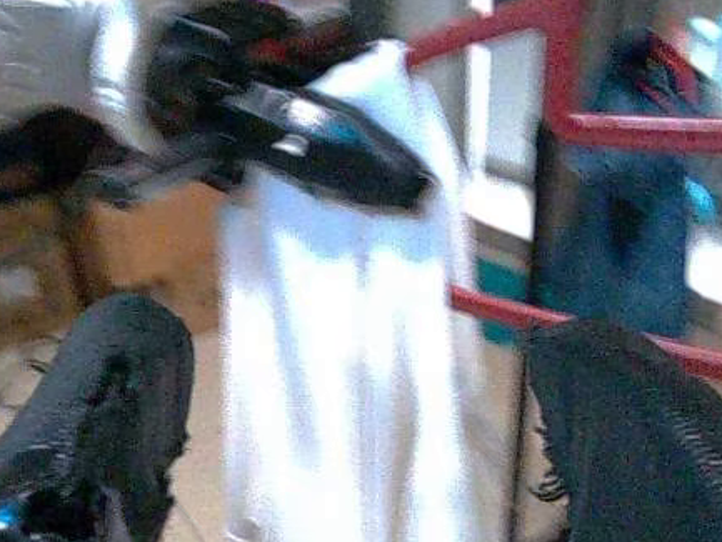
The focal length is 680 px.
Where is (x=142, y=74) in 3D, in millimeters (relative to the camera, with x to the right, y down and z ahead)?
(-70, -63, 210)

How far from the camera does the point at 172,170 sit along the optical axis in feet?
0.717

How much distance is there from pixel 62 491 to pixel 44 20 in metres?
0.223

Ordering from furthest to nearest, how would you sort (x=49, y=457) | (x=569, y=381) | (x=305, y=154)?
(x=305, y=154) > (x=569, y=381) > (x=49, y=457)

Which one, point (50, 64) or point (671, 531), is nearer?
point (671, 531)

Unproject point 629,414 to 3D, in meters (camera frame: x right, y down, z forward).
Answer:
(0.029, 0.016, 0.075)

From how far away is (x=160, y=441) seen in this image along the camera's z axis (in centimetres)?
7.8

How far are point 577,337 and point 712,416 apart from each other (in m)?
0.022

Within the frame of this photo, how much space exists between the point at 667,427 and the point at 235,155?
171mm

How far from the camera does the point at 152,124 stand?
21.6 cm

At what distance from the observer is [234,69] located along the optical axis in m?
0.205

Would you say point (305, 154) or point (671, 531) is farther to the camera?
point (305, 154)

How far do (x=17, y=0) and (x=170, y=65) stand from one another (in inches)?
2.90

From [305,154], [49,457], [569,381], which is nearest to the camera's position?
[49,457]

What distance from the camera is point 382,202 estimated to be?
0.622 ft

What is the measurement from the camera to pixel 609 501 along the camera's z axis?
3.10 inches

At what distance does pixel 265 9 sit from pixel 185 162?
5.9cm

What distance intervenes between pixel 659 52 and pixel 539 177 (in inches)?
7.01

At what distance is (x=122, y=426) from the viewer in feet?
0.223

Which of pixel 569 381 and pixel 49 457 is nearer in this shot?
pixel 49 457

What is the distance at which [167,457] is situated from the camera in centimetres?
8.2

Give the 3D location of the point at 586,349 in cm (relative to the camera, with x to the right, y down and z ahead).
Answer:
(2.9, 1.0, 8.8)

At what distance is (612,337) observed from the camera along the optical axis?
0.088m
